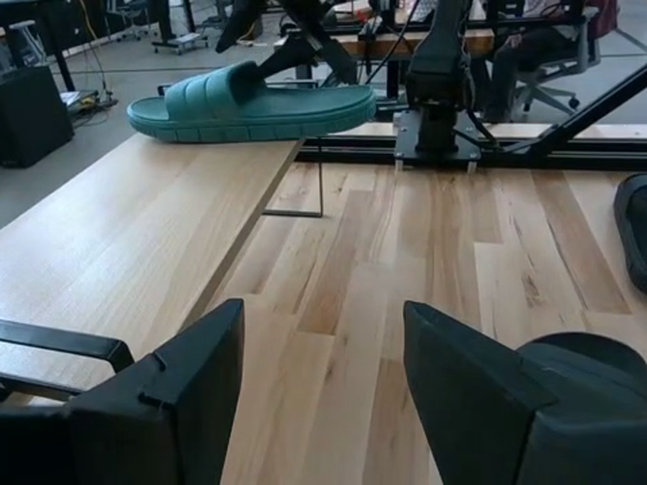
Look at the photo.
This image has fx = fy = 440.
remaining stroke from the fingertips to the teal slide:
36 cm.
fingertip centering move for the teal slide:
Left 8 cm / up 4 cm.
